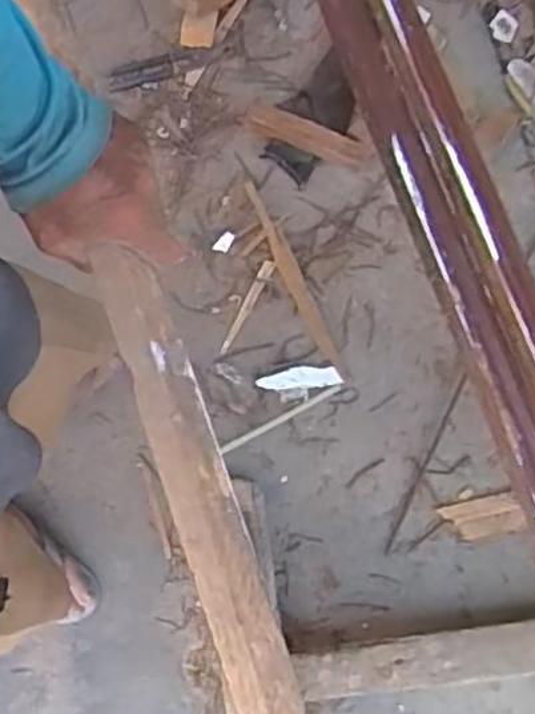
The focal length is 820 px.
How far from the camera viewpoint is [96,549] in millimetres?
1220

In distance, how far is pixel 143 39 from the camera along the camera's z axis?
142.0 cm

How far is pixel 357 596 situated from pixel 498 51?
3.127 ft

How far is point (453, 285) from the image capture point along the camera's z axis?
53.9 cm

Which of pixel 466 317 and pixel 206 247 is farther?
pixel 206 247

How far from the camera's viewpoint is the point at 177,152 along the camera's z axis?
1.376 metres

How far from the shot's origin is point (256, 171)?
137.1 centimetres

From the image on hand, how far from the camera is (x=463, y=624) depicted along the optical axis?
47.98 inches

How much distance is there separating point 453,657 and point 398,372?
0.423 metres

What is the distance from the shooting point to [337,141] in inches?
54.21

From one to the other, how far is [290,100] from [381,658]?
882mm

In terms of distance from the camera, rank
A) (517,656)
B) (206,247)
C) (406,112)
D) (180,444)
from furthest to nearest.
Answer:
(206,247) > (517,656) > (406,112) > (180,444)

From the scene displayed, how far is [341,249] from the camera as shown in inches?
53.60

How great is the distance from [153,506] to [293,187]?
1.873 ft

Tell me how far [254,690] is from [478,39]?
132.6 centimetres

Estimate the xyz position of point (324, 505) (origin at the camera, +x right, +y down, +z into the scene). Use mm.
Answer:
(82, 227, 1273)

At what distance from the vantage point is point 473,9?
1495mm

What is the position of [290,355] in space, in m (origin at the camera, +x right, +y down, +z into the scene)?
(0.033, -0.003, 1.315)

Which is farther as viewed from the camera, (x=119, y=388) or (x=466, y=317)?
(x=119, y=388)

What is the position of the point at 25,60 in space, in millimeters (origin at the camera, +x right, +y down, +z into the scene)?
(-139, -170, 458)

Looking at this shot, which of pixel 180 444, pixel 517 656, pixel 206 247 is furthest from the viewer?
pixel 206 247

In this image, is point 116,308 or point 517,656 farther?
point 517,656

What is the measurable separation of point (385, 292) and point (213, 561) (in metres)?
0.937
